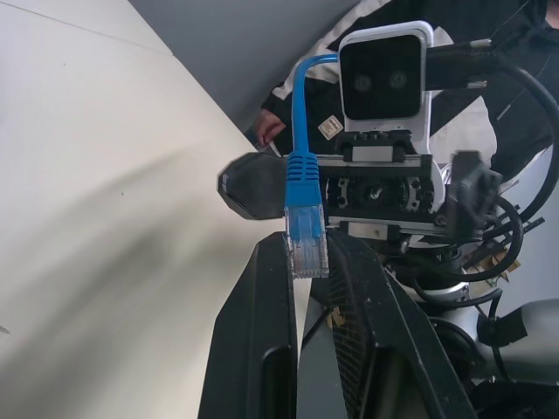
1. I'd like the distance from the camera to the spot at pixel (443, 337).
~294 mm.
2. Out of the spot at pixel (308, 193) and the spot at pixel (544, 26), which one is the farther away?
The spot at pixel (544, 26).
3. camera to the spot at pixel (386, 214) longer than camera to the spot at pixel (177, 271)?
No.
4. Quick one: depth of the spot at pixel (159, 53)?
~563 mm.
5. Range to the spot at pixel (472, 332)?
~296 mm.
